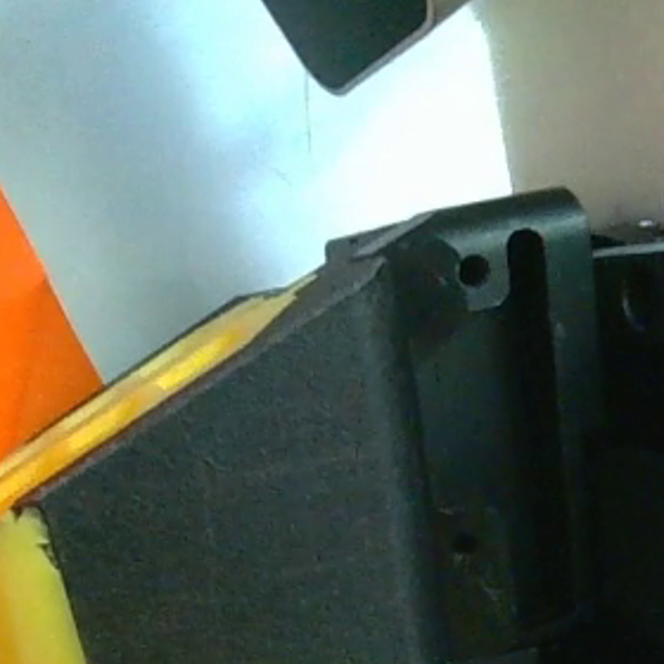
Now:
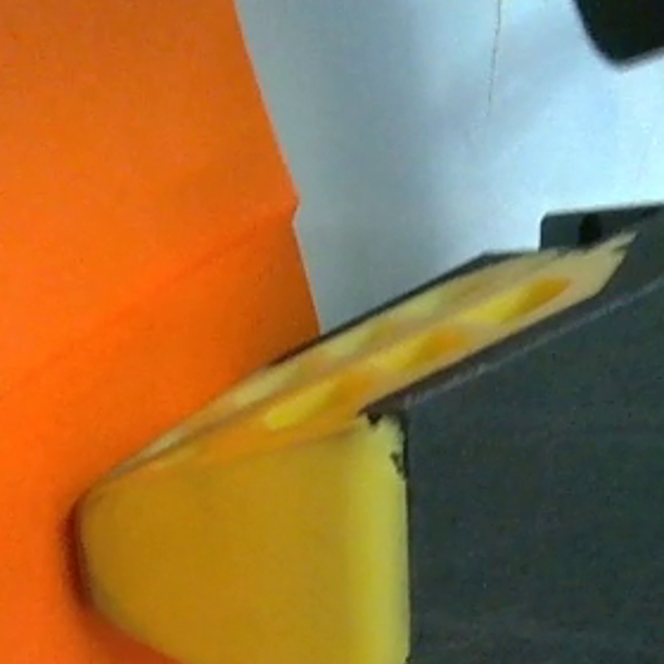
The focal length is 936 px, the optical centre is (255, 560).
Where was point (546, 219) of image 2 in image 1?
[345, 243]
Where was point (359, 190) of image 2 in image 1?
[144, 245]
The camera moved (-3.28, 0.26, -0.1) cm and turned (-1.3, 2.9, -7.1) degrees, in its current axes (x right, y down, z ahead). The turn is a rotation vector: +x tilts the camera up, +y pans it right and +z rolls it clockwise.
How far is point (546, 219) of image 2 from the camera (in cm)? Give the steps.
Match in image 1: (345, 243)
Lens distortion: small
Without the rotation = (345, 243) rotated by (1.3, -2.9, 7.1) degrees = (338, 231)
Shift in x = 338 - 546 = -208 px
Pixels from centre = 338 - 255 = 83 px
Depth = (focal length * move right - pixels from centre * move ahead) / shift = (936 * (-3.28) - 83 * (-0.1)) / (-208) = (-3070.08 - (-8.3)) / (-208) = -3061.78 / (-208) = 14.7 cm
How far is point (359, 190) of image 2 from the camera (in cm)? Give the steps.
Match in image 1: (144, 245)
Lens distortion: small
Without the rotation = (144, 245) rotated by (1.3, -2.9, 7.1) degrees = (136, 205)
Shift in x = 136 - 359 = -223 px
Pixels from centre = 136 - 255 = -119 px
Depth = (focal length * move right - pixels from centre * move ahead) / shift = (936 * (-3.28) - (-119) * (-0.1)) / (-223) = (-3070.08 - 11.9) / (-223) = -3081.98 / (-223) = 13.8 cm
